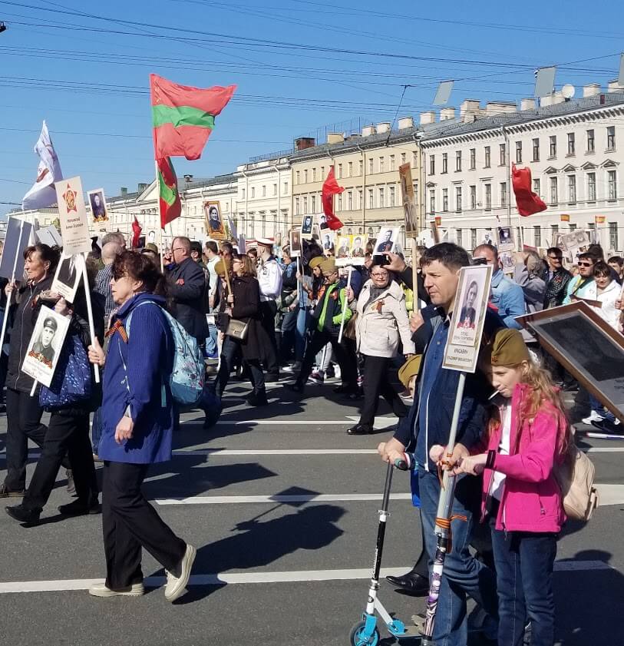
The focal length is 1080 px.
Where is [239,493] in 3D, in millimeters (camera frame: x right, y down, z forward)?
(-558, 1305, 8305)

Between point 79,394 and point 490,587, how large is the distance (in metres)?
3.25

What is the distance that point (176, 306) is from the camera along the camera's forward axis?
11172 mm

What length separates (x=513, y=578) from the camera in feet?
14.7

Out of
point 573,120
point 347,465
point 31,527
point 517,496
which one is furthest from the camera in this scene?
point 573,120

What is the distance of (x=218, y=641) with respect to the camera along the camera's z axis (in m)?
5.13

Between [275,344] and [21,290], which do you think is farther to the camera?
[275,344]

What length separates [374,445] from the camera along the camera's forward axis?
1052cm

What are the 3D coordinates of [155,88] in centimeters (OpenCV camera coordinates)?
(-194, -291, 1346)

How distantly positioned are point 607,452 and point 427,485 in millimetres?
6263

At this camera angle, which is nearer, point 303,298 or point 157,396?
point 157,396

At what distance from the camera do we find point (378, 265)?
423 inches

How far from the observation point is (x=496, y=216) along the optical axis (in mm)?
79000

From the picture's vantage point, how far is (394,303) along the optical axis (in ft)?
35.9

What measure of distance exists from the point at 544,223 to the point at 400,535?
69.5 m

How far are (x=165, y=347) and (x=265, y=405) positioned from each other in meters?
7.79

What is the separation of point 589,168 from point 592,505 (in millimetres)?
68688

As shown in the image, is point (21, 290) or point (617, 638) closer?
point (617, 638)

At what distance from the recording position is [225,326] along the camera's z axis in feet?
43.5

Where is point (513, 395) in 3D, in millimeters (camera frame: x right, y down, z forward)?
(829, 297, 4469)

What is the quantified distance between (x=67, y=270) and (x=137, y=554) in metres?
2.45

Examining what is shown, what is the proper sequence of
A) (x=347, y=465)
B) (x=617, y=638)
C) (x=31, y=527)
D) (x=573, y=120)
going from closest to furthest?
(x=617, y=638), (x=31, y=527), (x=347, y=465), (x=573, y=120)

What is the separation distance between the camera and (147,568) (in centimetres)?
633
